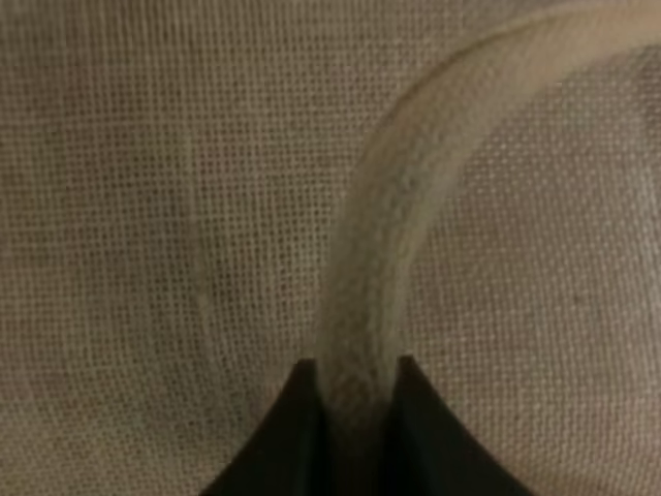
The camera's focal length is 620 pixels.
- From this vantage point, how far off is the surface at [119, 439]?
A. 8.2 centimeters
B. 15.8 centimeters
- B. 15.8 centimeters
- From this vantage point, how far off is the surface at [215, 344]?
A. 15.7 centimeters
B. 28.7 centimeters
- A. 15.7 centimeters
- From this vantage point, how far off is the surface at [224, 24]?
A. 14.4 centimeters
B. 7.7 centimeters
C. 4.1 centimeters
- A. 14.4 centimeters
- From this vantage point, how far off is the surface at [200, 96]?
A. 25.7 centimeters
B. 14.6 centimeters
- B. 14.6 centimeters
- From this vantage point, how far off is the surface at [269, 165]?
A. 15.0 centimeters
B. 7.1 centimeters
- A. 15.0 centimeters
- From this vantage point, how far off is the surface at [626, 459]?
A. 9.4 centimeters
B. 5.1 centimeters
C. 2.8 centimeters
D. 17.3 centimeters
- D. 17.3 centimeters
